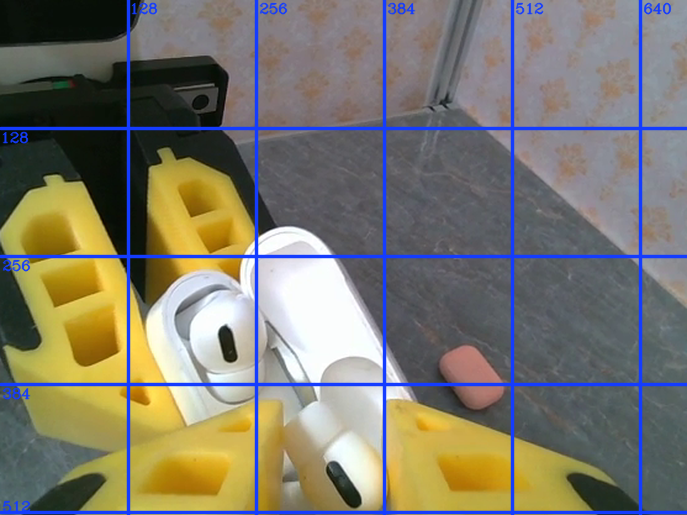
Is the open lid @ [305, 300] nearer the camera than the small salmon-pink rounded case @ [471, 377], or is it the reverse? The open lid
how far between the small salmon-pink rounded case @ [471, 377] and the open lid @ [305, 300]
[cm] 38.5 cm
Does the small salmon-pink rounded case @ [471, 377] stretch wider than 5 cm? Yep
